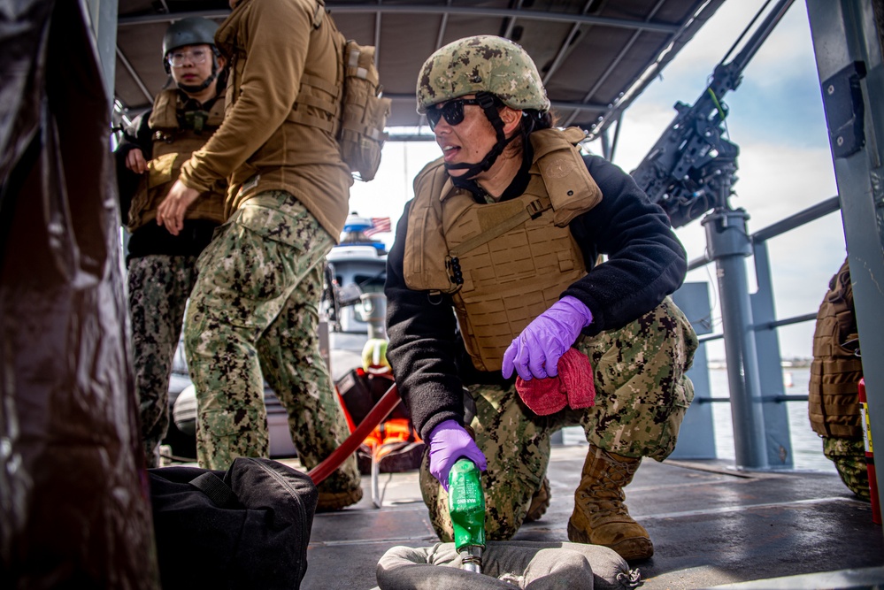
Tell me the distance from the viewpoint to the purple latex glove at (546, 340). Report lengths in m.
1.7 m

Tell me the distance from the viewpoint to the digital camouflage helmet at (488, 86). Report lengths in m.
2.0 m

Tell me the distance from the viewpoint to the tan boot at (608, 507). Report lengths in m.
1.8 m

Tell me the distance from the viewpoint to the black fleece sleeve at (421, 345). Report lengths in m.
1.9 m

